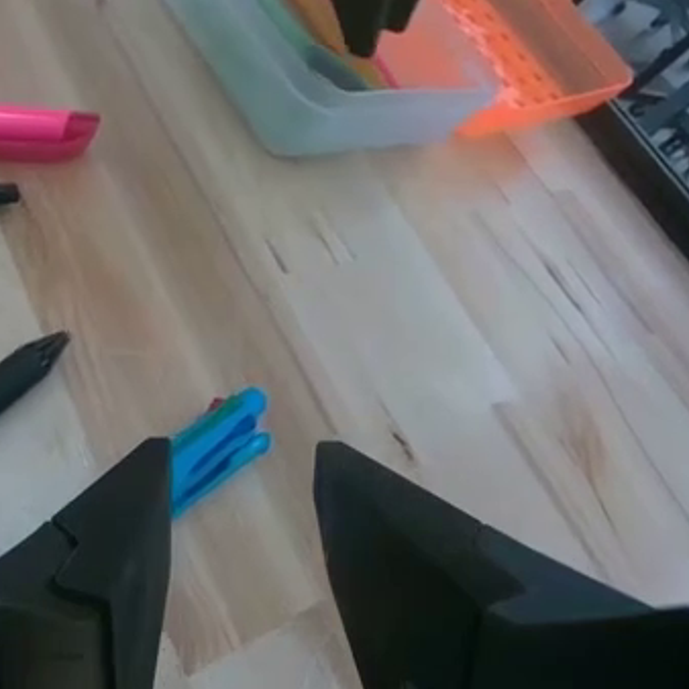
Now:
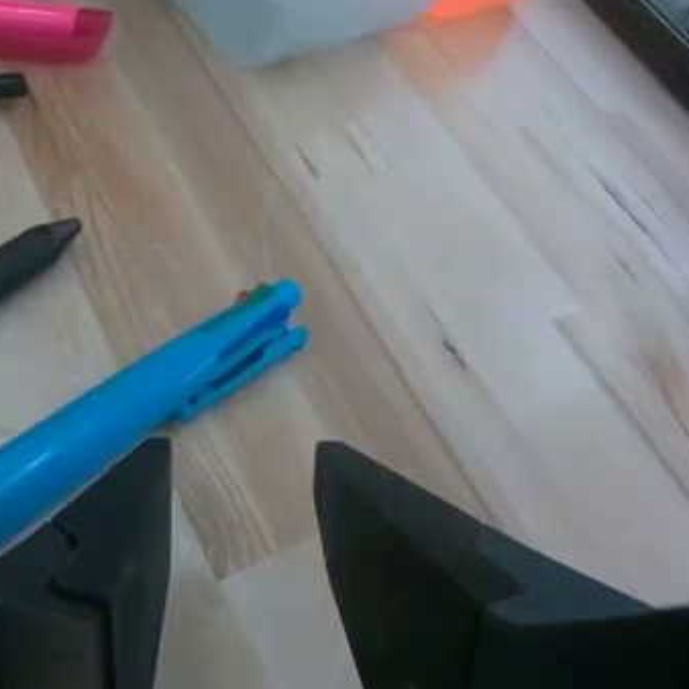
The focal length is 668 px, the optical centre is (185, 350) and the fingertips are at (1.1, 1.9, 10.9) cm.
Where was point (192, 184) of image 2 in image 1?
[170, 285]
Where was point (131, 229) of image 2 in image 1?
[114, 335]
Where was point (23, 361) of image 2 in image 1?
[17, 474]
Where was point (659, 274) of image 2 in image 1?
[589, 352]
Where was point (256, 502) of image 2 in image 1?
[222, 602]
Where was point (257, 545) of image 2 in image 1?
[222, 642]
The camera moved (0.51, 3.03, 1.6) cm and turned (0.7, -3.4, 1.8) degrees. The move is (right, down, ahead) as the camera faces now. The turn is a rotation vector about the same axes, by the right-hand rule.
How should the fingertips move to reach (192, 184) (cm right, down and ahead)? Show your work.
Match in image 1: (170, 285)
Lens distortion: small
Corrected for the turn = (170, 285) rotated by (-0.7, 3.4, -1.8) degrees = (208, 293)
Shift in y = 293 - 184 = 109 px
Pixels from centre = 293 - 350 = -57 px
Depth = (focal length · move down - pixels from centre · move ahead) / shift = (668 · 3.03 - (-57) · 1.6) / 109 = (2024.04 - (-91.2)) / 109 = 2115.24 / 109 = 19.4 cm
Right of the camera = (x - centre x) · depth / focal length = (192 - 185) · 19.4 / 668 = 0.2 cm
Down from the camera = (y - centre y) · depth / focal length = (184 - 350) · 19.4 / 668 = -4.8 cm
Offset = (right, down, depth) - fingertips = (0.2, -4.8, 19.4) - (1.1, 1.9, 10.9) = (-0.9, -6.7, 8.5) cm
Would closing now pinch that exact spot? no
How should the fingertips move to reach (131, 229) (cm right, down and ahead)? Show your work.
Match in image 1: (114, 335)
Lens distortion: small
Corrected for the turn = (114, 335) rotated by (-0.7, 3.4, -1.8) degrees = (154, 345)
Shift in y = 345 - 229 = 116 px
Pixels from centre = 345 - 350 = -5 px
Depth = (focal length · move down - pixels from centre · move ahead) / shift = (668 · 3.03 - (-5) · 1.6) / 116 = (2024.04 - (-8)) / 116 = 2032.04 / 116 = 17.5 cm
Right of the camera = (x - centre x) · depth / focal length = (131 - 185) · 17.5 / 668 = -1.4 cm
Down from the camera = (y - centre y) · depth / focal length = (229 - 350) · 17.5 / 668 = -3.2 cm
Offset = (right, down, depth) - fingertips = (-1.4, -3.2, 17.5) - (1.1, 1.9, 10.9) = (-2.5, -5.1, 6.6) cm
Would closing now pinch that exact spot? no
